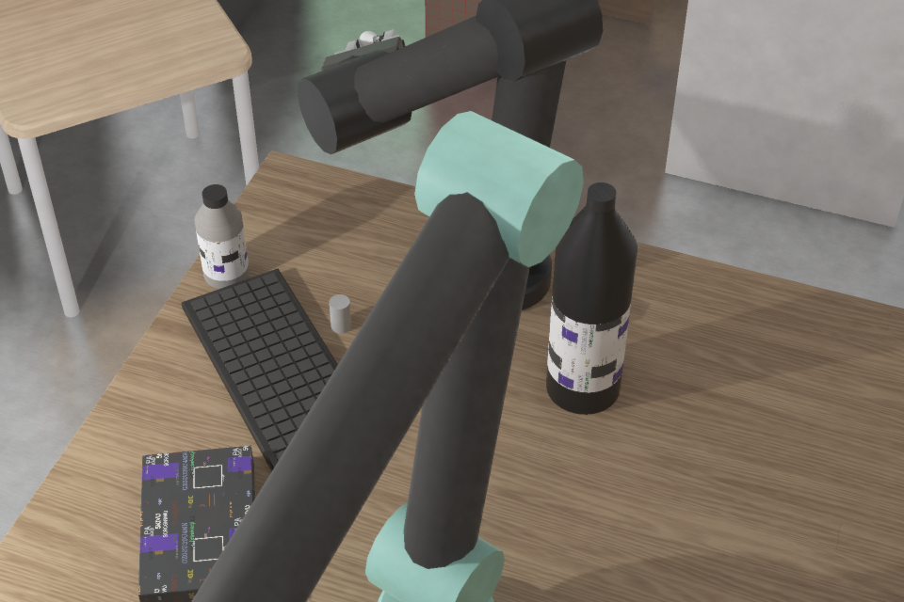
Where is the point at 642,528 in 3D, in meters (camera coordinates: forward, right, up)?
(1.668, 0.209, -0.249)

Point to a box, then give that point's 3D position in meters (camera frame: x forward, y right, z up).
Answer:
[189, 516], at (1.635, -0.282, -0.232)

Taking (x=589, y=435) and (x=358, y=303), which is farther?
(x=358, y=303)

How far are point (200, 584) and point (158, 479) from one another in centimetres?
14.9

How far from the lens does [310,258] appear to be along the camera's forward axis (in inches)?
77.03

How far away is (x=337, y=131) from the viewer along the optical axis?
169.0 centimetres

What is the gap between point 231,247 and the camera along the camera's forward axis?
1.871 m

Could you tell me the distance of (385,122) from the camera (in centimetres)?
172.4

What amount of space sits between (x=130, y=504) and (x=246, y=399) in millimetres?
182

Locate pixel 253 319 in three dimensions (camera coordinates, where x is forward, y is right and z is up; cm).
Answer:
(185.9, -24.2, -2.2)

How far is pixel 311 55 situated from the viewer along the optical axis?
3378 millimetres

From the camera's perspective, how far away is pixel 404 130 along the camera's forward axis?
10.507 ft

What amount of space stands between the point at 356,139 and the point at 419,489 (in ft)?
1.575

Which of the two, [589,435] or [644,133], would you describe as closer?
[589,435]

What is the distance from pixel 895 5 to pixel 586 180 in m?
0.718

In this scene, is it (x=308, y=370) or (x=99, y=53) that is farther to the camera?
(x=99, y=53)

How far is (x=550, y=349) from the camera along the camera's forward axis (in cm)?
174.6

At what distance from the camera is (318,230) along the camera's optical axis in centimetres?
199.2
